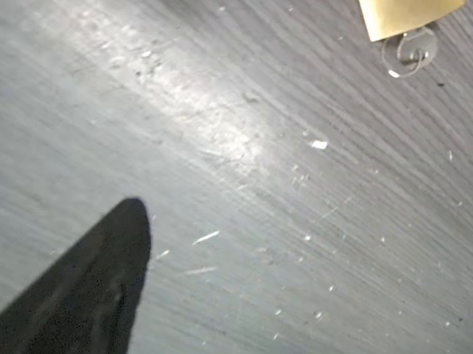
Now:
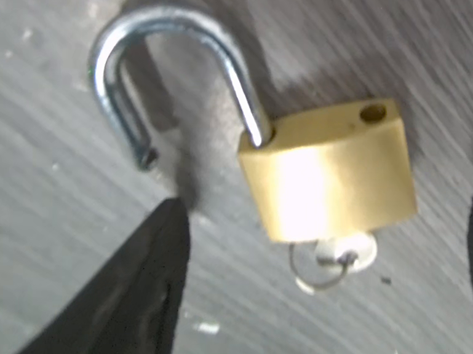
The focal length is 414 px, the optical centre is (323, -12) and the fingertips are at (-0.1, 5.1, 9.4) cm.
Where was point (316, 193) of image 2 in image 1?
out of view
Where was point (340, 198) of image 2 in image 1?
out of view
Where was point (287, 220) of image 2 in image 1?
[380, 19]
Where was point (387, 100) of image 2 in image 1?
out of view
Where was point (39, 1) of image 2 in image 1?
out of view
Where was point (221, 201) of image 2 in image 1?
[331, 27]
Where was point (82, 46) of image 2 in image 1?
out of view
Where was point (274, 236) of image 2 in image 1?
[372, 36]
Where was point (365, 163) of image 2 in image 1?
out of view
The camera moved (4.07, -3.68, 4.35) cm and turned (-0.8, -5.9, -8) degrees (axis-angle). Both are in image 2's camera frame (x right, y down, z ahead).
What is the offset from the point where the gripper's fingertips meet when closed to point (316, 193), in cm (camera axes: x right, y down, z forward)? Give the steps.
Match in image 1: out of view, so can't triangulate
Depth by eye ≈ 8.7 cm
Right of the camera ≈ -0.2 cm
Down from the camera ≈ 4.0 cm
Offset = (right, down, depth) − fingertips = (-0.2, 4.0, 8.7) − (-0.1, 5.1, 9.4) = (-0.1, -1.1, -0.7) cm
Between the fingers? maybe
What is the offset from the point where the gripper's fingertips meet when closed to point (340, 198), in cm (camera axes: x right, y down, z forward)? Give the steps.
Match in image 1: out of view, so can't triangulate
Depth by eye ≈ 8.8 cm
Right of the camera ≈ 0.4 cm
Down from the camera ≈ 4.2 cm
Offset = (right, down, depth) − fingertips = (0.4, 4.2, 8.8) − (-0.1, 5.1, 9.4) = (0.5, -0.9, -0.6) cm
Between the fingers? maybe
